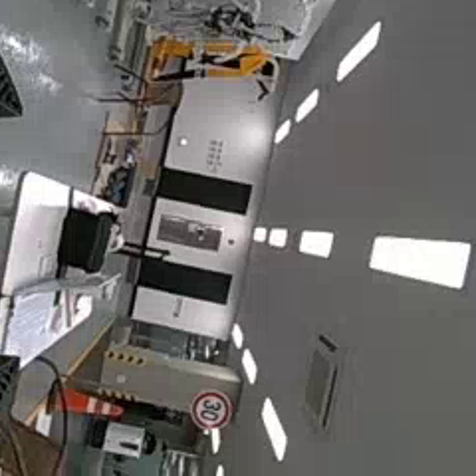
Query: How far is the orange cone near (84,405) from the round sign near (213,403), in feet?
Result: 4.9 ft.
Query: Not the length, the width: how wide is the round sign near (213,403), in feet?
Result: 1.5 ft.
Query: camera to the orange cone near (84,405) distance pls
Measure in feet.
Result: 15.7 ft.
